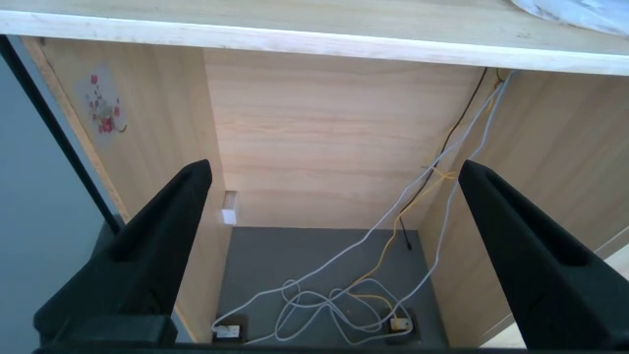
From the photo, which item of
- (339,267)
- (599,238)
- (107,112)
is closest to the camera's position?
(107,112)

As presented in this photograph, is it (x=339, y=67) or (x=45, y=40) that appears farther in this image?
(x=339, y=67)

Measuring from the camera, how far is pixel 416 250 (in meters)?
1.28

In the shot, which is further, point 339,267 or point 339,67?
point 339,267

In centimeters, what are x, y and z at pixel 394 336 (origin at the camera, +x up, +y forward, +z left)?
(-47.6, 108.7, -24.7)

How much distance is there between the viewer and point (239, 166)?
1.05 metres

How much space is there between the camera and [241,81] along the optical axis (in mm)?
838

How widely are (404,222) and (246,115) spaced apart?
72.8 cm

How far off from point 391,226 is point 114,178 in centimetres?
106.0

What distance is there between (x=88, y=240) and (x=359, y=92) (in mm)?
1074

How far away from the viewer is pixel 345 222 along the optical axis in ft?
4.24

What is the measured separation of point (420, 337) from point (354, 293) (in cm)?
24.6

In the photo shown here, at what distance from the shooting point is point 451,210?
1.08 metres

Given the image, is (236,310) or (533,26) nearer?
(533,26)

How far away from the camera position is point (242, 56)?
80.0cm

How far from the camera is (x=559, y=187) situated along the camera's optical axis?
68.1 cm

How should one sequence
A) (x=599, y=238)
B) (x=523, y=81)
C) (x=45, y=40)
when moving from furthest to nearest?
(x=523, y=81), (x=599, y=238), (x=45, y=40)

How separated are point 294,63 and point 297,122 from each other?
6.82 inches

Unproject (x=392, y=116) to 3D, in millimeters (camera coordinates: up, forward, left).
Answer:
(201, 938, -210)

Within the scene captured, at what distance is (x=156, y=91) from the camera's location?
21.16 inches

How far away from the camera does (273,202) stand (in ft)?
3.87

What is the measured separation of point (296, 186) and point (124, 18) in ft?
2.91

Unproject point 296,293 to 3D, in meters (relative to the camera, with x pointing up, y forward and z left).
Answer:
(-0.356, 1.141, 0.072)
